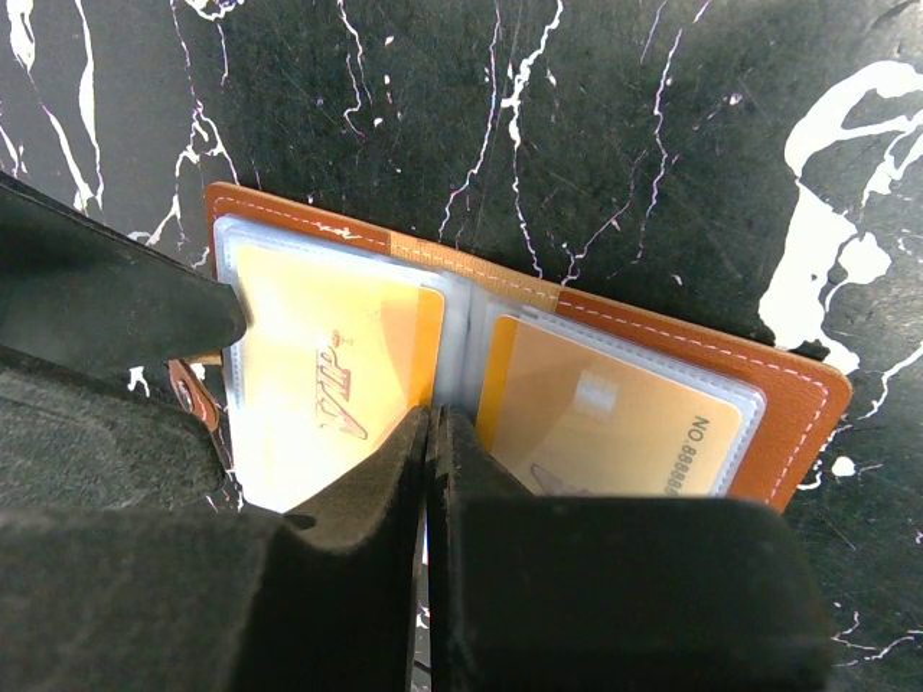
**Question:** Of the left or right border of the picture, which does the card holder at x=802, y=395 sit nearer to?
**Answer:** Right.

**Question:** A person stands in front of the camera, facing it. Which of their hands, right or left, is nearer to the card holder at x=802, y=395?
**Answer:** Left.

